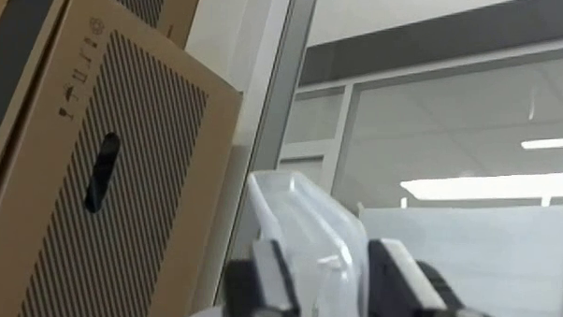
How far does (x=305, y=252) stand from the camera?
0.179m

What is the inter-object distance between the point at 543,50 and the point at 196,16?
6.326 feet

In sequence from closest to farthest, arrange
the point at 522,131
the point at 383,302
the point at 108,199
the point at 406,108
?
1. the point at 383,302
2. the point at 108,199
3. the point at 522,131
4. the point at 406,108

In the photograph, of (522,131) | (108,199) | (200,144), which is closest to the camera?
(108,199)

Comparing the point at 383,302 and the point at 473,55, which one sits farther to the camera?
the point at 473,55

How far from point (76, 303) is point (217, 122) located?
337 millimetres

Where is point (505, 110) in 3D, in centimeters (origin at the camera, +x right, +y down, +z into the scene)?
(85.0, -17.8, 279.0)

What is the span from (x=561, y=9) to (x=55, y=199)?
2314 mm

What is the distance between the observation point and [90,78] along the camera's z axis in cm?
79.5

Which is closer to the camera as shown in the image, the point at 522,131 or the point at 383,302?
the point at 383,302

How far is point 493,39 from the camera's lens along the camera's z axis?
2839 mm

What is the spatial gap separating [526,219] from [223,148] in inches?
71.97

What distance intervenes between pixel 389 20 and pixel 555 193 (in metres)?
0.986

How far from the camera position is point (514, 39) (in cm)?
278.7

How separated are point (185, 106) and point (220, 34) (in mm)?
266

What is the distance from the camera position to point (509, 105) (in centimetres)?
278.6

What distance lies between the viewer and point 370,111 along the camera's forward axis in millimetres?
3208

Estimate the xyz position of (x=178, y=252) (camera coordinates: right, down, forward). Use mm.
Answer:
(-141, 128, 917)

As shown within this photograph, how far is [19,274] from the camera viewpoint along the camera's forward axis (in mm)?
715

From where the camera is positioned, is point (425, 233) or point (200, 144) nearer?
point (200, 144)

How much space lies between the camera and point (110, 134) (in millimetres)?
820

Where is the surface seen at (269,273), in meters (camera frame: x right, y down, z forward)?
(-0.003, 0.025, 0.148)

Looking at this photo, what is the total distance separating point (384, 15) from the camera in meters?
3.013
